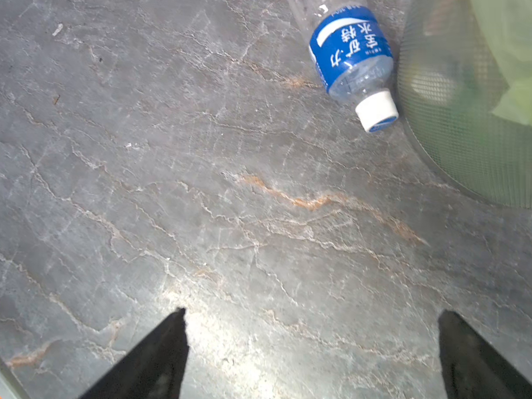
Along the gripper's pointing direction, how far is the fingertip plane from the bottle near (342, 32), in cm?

18.9 centimeters

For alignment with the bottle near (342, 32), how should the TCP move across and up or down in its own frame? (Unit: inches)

0.8 inches right, then 2.8 inches up

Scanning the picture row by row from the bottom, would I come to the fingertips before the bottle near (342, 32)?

yes

